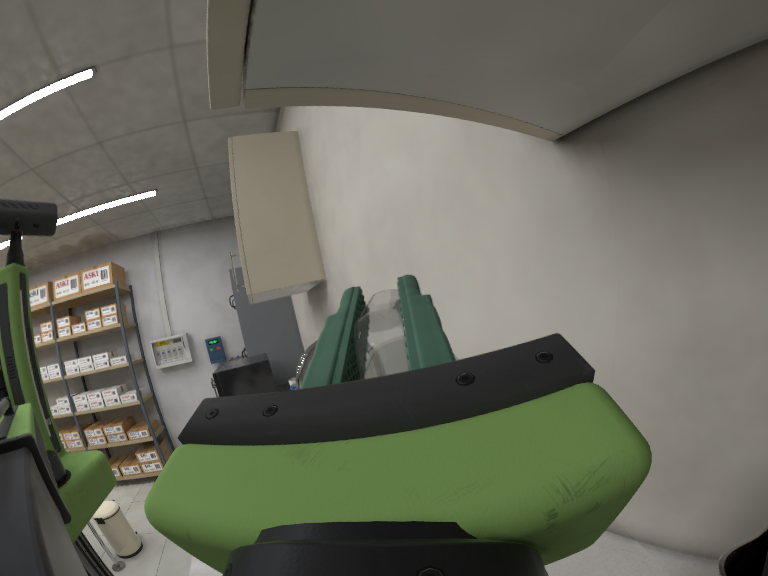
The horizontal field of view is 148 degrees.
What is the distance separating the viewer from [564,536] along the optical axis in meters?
0.034

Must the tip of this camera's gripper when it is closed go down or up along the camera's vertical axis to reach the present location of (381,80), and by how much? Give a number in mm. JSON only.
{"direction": "up", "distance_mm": 129}

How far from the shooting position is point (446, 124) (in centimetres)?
41.5

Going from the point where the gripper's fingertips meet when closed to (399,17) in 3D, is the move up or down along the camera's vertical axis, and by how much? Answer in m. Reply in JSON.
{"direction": "up", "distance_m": 0.133}

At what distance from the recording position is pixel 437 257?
0.519m

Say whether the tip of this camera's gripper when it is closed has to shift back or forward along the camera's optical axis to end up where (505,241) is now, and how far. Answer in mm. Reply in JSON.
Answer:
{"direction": "forward", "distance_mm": 189}

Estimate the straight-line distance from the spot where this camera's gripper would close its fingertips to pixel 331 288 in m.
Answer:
0.999

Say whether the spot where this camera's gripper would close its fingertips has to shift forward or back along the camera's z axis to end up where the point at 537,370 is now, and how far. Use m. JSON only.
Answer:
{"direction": "back", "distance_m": 0.125}

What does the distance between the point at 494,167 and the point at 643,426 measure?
1.236 ft

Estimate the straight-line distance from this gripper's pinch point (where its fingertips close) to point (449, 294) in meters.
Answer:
0.344

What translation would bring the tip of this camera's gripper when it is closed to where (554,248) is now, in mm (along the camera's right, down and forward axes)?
(201, -53, 122)

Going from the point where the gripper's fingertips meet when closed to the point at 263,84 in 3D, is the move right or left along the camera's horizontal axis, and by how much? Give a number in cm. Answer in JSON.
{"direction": "left", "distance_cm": 6.3}

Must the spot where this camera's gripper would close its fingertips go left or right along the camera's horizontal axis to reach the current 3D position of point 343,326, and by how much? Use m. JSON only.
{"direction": "left", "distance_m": 0.018}

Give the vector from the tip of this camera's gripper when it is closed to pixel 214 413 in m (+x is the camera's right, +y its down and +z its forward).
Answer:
(-0.049, 0.030, -0.115)

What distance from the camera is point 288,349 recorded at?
7.199 feet

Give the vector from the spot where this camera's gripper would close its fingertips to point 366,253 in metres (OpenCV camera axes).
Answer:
(-0.046, -0.099, 0.605)

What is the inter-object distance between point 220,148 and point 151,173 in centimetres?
59.7

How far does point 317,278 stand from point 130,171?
1759mm

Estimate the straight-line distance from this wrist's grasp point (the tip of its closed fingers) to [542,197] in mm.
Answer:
250

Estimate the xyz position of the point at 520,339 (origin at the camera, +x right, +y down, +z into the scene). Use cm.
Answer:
(19.1, 7.2, 38.1)
